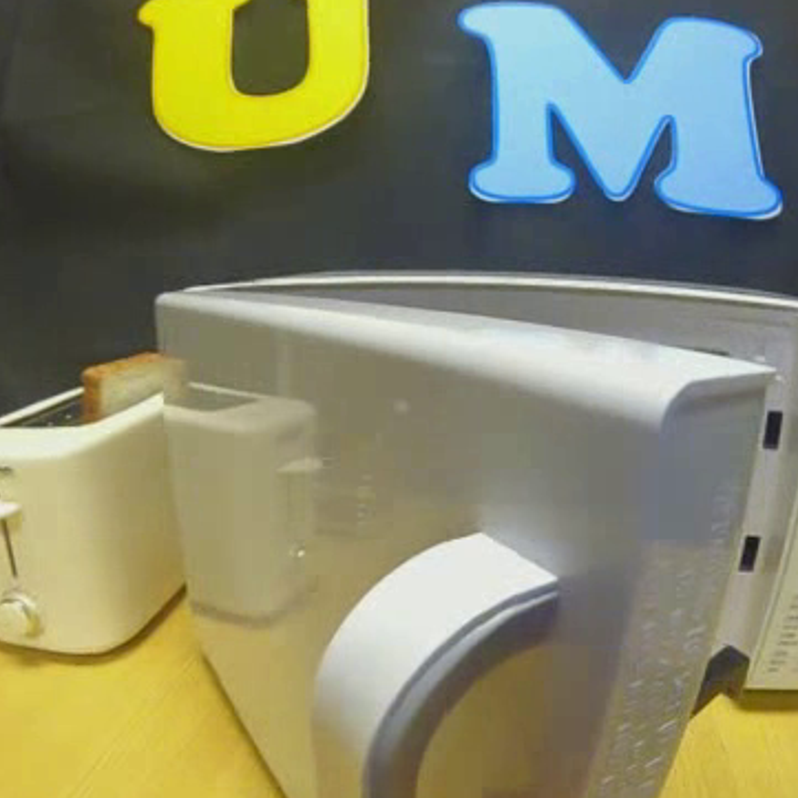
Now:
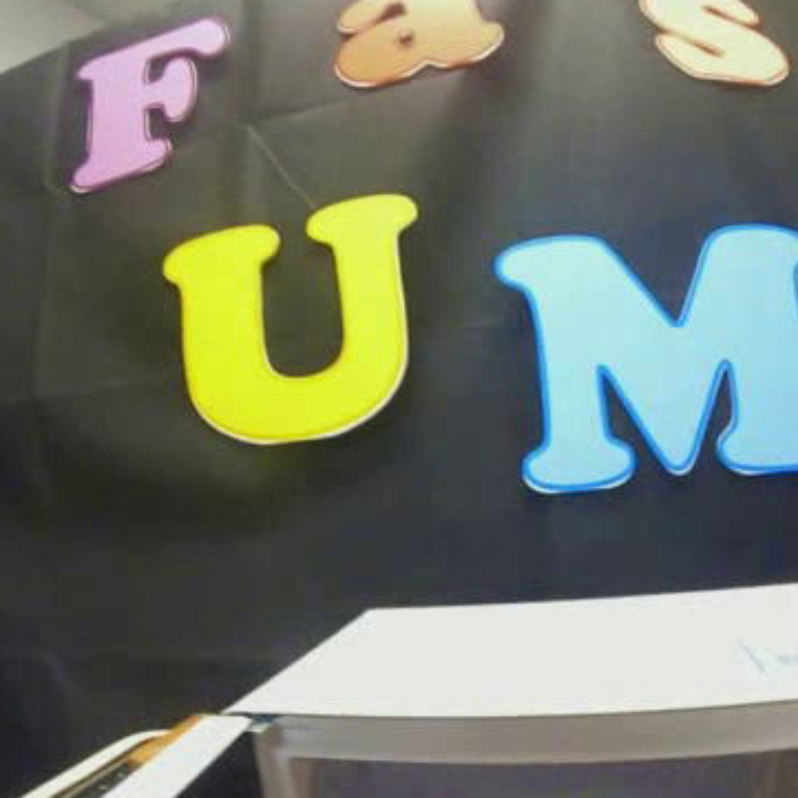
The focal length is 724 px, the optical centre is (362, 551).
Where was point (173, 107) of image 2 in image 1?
out of view
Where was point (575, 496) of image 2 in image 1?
[517, 207]
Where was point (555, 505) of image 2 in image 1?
[498, 214]
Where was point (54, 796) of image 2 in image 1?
[5, 425]
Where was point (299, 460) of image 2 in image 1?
[254, 170]
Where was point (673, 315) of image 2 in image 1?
[624, 74]
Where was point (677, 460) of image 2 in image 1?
[616, 188]
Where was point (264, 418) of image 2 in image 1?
[223, 129]
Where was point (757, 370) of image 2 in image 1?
[699, 130]
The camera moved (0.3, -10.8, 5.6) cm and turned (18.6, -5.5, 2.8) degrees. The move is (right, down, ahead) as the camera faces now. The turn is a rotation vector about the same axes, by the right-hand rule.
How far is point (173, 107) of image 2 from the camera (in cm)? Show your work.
Match in image 1: out of view, so can't triangulate
Estimated depth ≈ 79.3 cm
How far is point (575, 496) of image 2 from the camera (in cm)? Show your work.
Match in image 1: (517, 207)
Lens distortion: too large to triangulate
Estimated depth ≈ 69.7 cm
